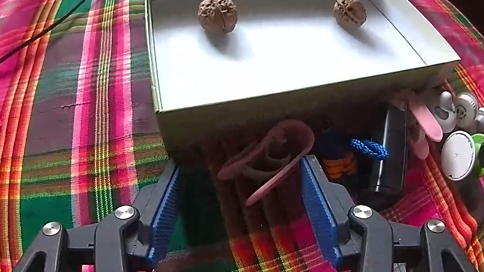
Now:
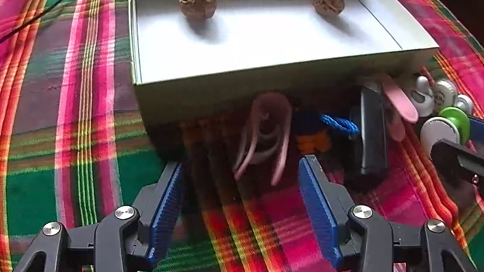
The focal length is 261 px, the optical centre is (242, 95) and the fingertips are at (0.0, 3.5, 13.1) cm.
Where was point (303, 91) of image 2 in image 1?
[333, 111]
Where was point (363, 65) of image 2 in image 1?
[390, 84]
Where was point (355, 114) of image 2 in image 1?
[378, 134]
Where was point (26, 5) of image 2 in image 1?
[35, 15]
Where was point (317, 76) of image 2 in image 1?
[346, 97]
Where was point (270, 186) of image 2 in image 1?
[298, 212]
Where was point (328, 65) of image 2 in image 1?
[358, 86]
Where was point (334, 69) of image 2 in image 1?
[363, 89]
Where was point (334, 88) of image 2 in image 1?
[363, 108]
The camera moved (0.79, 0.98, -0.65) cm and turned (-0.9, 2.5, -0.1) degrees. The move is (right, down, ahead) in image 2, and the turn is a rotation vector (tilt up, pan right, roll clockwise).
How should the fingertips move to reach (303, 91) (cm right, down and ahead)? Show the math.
Same point in image 1: (333, 111)
Lens distortion: small
Without the rotation = (333, 111) rotated by (0.9, -2.5, 0.1) degrees = (320, 107)
Disparity in x = 320 - 303 = 17 px
Pixels from centre = 320 - 242 = 78 px
Depth = (focal length * move right - pixels from centre * move ahead) / disparity = (261 * 0.79 - 78 * (-0.65)) / 17 = (206.19 - (-50.7)) / 17 = 256.89 / 17 = 15.1 cm
Right of the camera = (x - centre x) * depth / focal length = (303 - 242) * 15.1 / 261 = 3.5 cm
Down from the camera = (y - centre y) * depth / focal length = (91 - 95) * 15.1 / 261 = -0.2 cm
From the fingertips = (right, down, depth) - fingertips = (3.5, -0.2, 15.1) - (0.0, 3.5, 13.1) = (3.5, -3.7, 2.0) cm
Is that point where the fingertips would close? no
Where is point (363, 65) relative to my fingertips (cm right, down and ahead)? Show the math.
Same point in image 1: (390, 84)
Lens distortion: too large to triangulate
Depth by eye: about 15.5 cm
Right of the camera: about 7.8 cm
Down from the camera: about -1.9 cm
From the fingertips = (right, down, depth) - fingertips = (7.8, -1.9, 15.5) - (0.0, 3.5, 13.1) = (7.8, -5.4, 2.4) cm
Is that point where the fingertips would close? no
